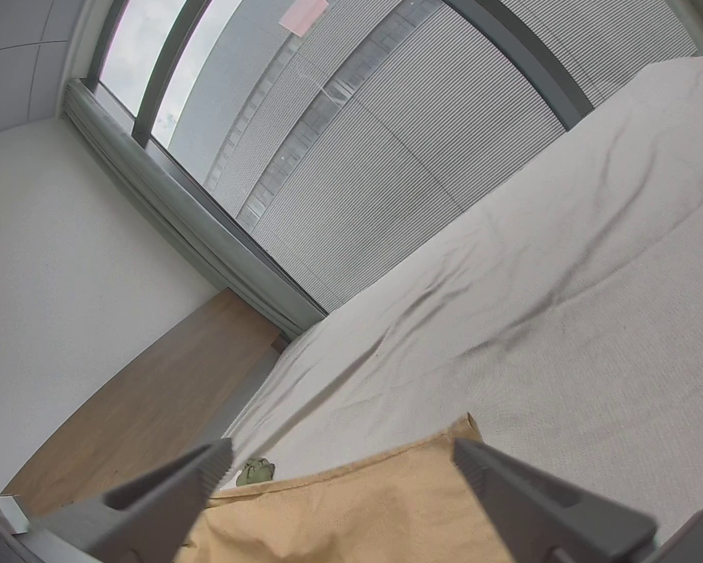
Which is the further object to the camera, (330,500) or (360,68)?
(360,68)

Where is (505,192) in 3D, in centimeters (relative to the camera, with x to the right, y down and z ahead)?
(42.5, -25.3, 65.4)

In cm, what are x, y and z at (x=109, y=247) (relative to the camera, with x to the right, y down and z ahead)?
(-124.0, -20.7, 104.0)

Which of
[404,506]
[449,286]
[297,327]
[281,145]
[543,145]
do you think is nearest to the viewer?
[404,506]

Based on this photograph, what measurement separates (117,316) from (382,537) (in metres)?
1.314

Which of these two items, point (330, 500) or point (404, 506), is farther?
point (330, 500)

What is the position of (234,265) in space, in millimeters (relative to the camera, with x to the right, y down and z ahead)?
(-569, -86, 1214)

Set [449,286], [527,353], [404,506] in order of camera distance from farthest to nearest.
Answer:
1. [449,286]
2. [527,353]
3. [404,506]

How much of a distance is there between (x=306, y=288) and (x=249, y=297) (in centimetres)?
30.1

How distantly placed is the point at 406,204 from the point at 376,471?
3.208ft

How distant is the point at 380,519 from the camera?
0.553ft

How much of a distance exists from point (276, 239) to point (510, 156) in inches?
43.25

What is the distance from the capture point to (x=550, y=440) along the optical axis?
0.136 meters

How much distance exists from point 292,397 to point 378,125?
1001 mm

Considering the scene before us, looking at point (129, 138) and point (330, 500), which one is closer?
point (330, 500)

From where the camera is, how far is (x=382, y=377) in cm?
39.2

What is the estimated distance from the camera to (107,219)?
3.640ft

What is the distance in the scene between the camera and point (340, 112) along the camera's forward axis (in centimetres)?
97.3

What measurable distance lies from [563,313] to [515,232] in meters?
0.259

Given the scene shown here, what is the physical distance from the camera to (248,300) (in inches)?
51.88

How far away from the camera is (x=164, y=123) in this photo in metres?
1.220

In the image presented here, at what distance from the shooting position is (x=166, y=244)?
1.313m

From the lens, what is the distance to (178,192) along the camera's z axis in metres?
1.156
